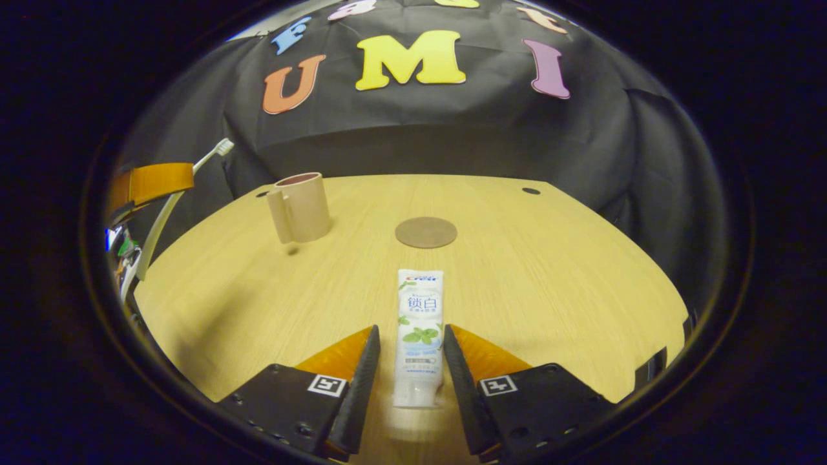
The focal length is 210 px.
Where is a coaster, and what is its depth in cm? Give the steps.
Location: (426, 231)
Edge pixels: (395, 232), (457, 232)
Size in the image = 457 - 395 = 62 px
Actual size ≈ 9.2 cm
Depth = focal length · actual size / size in the image = 210 · 9.2 / 62 = 31.2 cm
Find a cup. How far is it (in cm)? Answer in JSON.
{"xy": [297, 201], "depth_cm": 25.3}
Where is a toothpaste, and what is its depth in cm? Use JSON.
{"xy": [417, 382], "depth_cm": 10.0}
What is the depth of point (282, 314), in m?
0.164
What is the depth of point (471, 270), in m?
0.230
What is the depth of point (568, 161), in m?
0.500
